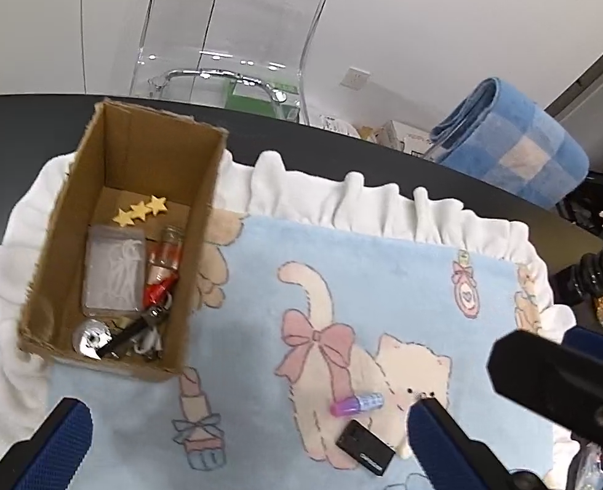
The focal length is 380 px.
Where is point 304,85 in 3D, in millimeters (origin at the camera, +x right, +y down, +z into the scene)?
(27, -609, 1357)

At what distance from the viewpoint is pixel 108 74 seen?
116.6cm

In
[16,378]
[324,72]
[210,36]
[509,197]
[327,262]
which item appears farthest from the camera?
[324,72]

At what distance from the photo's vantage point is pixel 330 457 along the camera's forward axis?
1.111 feet

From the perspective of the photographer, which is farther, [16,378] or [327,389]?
[327,389]

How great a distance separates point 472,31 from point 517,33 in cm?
19.5

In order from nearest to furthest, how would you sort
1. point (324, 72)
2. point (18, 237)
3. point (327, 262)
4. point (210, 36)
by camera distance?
point (18, 237), point (327, 262), point (210, 36), point (324, 72)

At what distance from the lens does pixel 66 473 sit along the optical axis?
0.075 meters

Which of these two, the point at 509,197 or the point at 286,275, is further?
the point at 509,197

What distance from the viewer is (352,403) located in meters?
0.360

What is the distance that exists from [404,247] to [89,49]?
4.030 feet

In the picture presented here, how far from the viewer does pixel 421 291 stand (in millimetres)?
478

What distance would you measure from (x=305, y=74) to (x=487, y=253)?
1015 mm

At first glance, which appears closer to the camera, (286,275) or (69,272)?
(69,272)

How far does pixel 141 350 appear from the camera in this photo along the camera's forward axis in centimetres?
30.1

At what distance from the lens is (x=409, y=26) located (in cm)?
111.7

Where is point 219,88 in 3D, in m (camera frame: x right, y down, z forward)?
(-0.275, -0.566, 1.247)

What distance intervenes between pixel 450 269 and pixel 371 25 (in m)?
0.980

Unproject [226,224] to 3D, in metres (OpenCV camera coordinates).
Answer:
(-0.080, -0.023, 0.402)

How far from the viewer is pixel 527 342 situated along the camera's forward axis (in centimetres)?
8.3

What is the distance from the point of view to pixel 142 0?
36.46 inches

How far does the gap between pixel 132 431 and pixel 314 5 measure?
103.9 centimetres

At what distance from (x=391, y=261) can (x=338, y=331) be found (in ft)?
0.414
